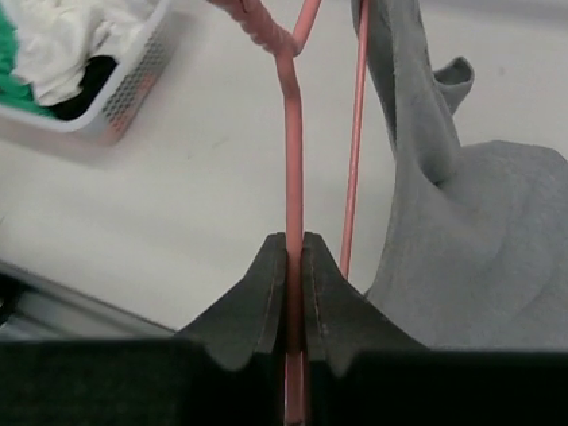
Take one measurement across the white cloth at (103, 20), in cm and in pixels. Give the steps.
True span: about 16.9 cm
Opposite edges: (18, 42), (153, 8)
Span in pixels = sqrt((153 - 18)^2 + (42 - 8)^2) = 139 px
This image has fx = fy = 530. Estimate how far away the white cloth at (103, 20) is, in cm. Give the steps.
Distance from the camera = focal length * true span / span in pixels = 530 * 16.9 / 139 = 64.4 cm
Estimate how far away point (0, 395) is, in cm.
3.2
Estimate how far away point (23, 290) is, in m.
0.630
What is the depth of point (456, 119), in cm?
62.4
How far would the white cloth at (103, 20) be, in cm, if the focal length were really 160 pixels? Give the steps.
Distance from the camera = focal length * true span / span in pixels = 160 * 16.9 / 139 = 19.5 cm
